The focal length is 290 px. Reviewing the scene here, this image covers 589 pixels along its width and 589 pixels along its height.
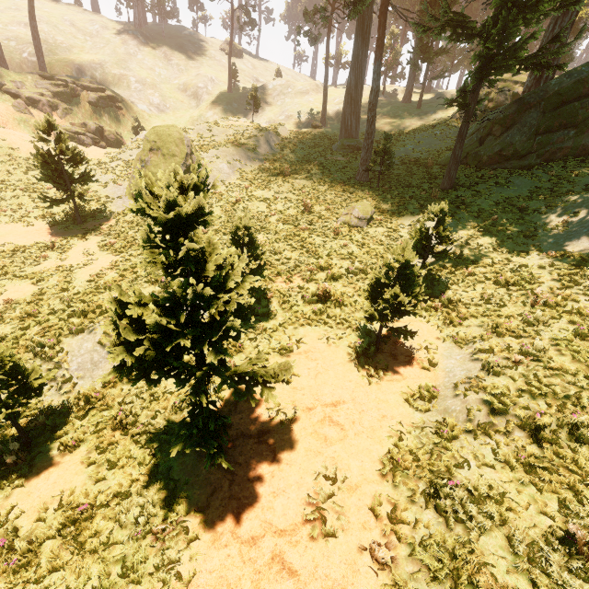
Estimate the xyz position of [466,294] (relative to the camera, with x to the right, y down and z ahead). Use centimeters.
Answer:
(688, 2, 1181)

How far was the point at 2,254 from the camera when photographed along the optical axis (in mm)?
14883

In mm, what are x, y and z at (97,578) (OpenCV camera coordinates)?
(-3409, 4903, 5086)

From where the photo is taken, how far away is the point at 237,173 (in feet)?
76.5

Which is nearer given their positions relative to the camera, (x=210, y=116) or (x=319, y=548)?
(x=319, y=548)

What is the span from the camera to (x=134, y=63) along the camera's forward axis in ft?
170

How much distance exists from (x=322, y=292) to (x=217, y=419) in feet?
23.5

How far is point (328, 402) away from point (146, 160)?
2144 centimetres

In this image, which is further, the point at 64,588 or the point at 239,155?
the point at 239,155

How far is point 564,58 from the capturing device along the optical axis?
112 ft

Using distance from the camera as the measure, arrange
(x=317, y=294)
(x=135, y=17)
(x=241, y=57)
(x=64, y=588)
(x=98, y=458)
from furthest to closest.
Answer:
(x=241, y=57), (x=135, y=17), (x=317, y=294), (x=98, y=458), (x=64, y=588)

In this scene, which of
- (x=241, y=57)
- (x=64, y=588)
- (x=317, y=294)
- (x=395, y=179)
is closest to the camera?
(x=64, y=588)

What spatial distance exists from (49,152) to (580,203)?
2776 centimetres

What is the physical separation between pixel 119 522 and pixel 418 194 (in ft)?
70.6

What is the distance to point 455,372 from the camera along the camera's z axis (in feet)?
27.7

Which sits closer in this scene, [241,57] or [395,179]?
[395,179]

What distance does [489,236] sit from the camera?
14445 millimetres

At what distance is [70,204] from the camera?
21438 millimetres

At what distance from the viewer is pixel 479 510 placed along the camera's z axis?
17.5 ft

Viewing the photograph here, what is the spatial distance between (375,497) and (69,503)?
6297mm

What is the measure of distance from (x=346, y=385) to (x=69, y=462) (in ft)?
23.4

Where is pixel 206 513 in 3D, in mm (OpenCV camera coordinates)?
(-1758, 4390, 5891)

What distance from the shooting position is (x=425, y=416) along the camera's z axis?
7562 mm
